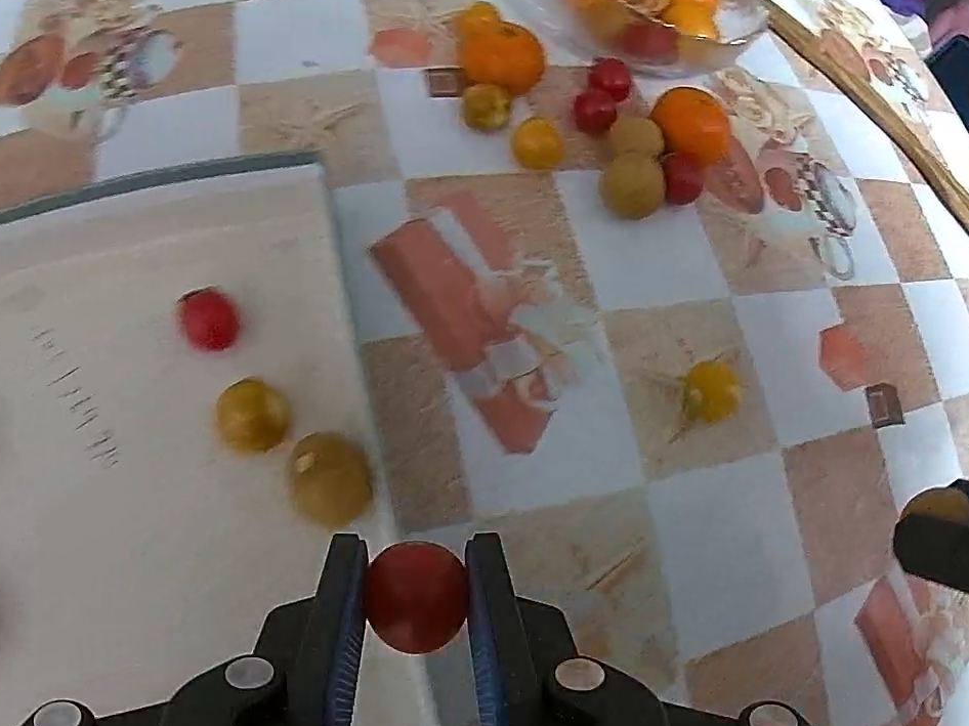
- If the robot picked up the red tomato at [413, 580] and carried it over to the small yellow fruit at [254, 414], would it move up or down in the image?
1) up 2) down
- 1
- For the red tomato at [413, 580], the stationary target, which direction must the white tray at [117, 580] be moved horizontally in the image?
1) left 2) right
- 2
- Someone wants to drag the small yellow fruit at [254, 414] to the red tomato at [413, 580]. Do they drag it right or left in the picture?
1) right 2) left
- 1
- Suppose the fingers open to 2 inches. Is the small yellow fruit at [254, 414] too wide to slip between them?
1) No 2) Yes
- 1
